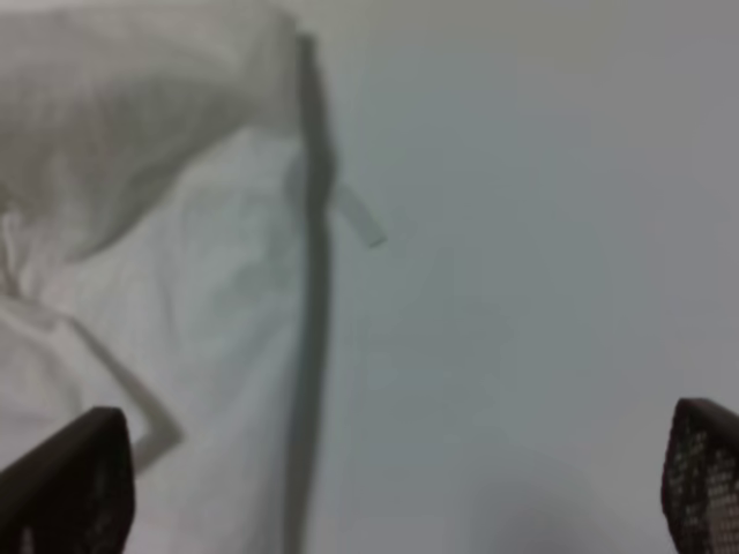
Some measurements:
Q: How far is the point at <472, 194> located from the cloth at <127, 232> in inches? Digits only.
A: 5.3
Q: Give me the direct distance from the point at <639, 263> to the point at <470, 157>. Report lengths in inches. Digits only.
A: 3.0
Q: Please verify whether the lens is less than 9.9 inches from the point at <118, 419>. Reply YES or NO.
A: YES.
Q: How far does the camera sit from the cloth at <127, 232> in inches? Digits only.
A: 10.7
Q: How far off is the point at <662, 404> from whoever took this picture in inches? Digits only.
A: 10.7
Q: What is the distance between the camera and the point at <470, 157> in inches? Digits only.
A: 10.7
